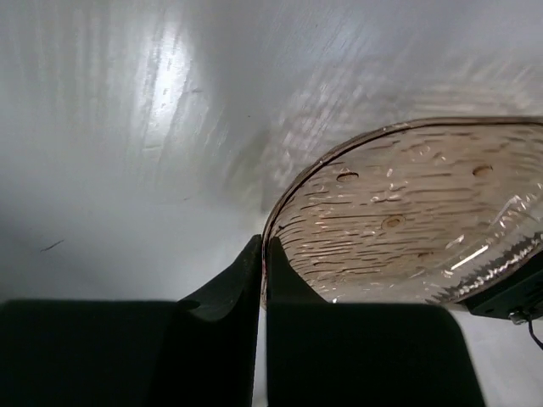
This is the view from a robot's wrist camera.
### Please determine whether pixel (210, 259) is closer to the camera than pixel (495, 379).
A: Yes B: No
A

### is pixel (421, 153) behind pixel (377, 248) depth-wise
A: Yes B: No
B

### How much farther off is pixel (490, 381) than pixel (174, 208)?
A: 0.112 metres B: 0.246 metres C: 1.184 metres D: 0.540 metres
B

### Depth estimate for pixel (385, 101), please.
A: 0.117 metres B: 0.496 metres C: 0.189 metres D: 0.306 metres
A

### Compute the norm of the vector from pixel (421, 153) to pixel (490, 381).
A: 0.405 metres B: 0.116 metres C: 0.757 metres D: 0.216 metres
A

